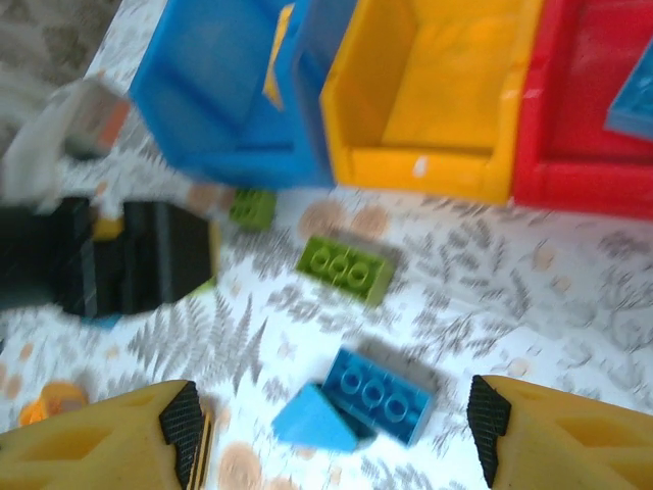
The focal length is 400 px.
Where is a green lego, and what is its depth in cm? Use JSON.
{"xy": [345, 267], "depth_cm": 27.4}
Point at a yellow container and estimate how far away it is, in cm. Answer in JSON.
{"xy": [439, 92], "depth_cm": 31.0}
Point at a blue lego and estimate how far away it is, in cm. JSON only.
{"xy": [378, 393], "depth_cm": 24.0}
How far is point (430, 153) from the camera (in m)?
0.249
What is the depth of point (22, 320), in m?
0.467
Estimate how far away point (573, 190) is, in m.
0.210
